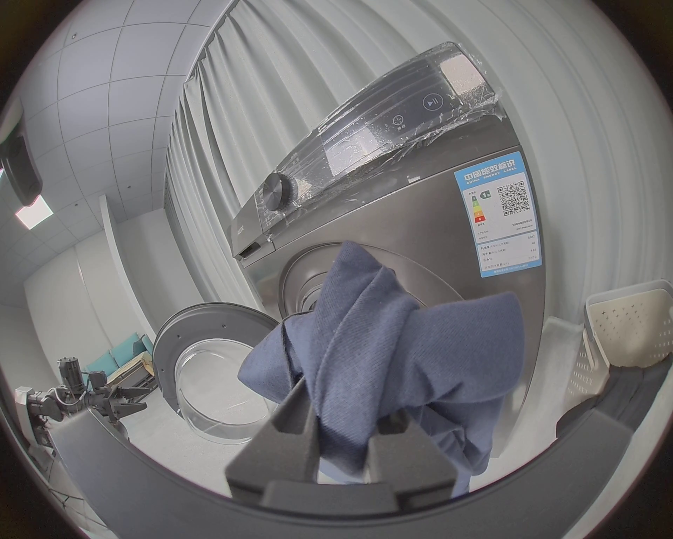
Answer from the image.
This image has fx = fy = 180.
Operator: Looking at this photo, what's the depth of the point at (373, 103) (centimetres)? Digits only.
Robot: 14.5
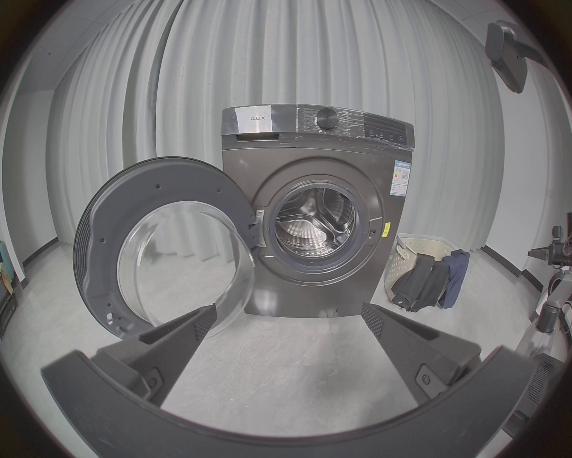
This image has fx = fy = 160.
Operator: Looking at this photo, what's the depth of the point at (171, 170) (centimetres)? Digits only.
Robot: 22.3
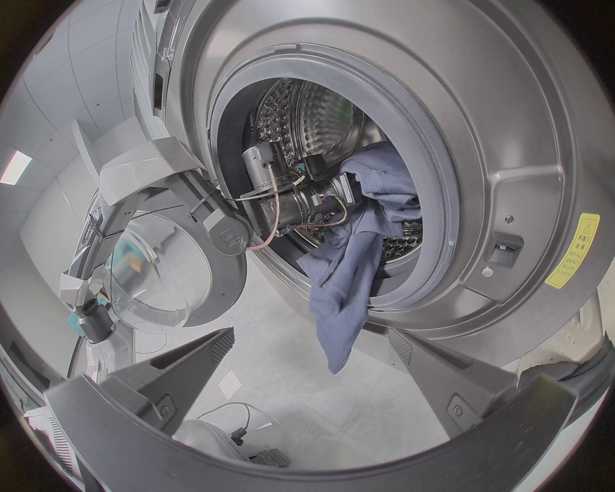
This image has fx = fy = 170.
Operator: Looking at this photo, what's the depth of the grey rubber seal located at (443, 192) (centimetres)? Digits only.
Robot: 7.0
